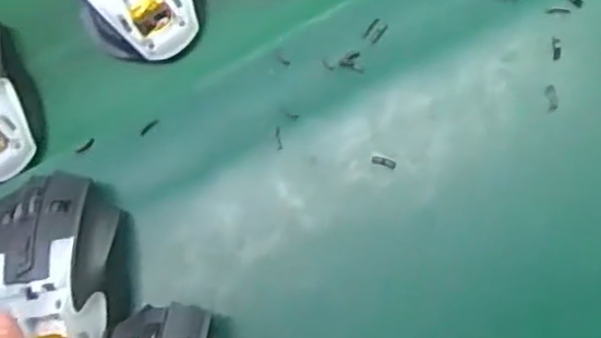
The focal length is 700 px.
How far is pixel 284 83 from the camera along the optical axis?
0.424 meters

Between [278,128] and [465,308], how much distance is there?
149mm

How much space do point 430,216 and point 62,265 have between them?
0.198 metres

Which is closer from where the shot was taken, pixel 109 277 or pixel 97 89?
pixel 109 277

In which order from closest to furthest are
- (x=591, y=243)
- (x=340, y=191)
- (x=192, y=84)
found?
(x=591, y=243) < (x=340, y=191) < (x=192, y=84)

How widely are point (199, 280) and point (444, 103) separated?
0.565 feet

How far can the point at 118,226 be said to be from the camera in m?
0.416

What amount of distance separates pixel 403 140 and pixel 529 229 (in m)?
0.087

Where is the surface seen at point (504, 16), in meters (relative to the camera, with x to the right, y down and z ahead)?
(0.119, -0.089, 0.400)

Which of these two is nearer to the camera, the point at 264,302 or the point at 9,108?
the point at 264,302

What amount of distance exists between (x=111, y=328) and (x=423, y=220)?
0.180 meters

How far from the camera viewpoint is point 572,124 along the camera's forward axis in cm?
37.9

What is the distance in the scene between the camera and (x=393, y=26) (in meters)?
0.414

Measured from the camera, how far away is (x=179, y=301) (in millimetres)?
405

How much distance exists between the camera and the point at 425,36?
0.408 m

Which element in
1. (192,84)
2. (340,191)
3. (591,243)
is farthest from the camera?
(192,84)

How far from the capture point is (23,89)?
45.3 centimetres

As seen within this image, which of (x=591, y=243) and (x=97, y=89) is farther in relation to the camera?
(x=97, y=89)

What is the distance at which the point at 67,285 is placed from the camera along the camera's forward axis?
0.391 meters

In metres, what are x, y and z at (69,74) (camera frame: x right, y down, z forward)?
(-0.139, -0.057, 0.462)

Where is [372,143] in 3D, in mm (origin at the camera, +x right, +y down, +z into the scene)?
(42, -14, 399)

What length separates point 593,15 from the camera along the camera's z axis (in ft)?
1.264

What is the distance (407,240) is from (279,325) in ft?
0.280
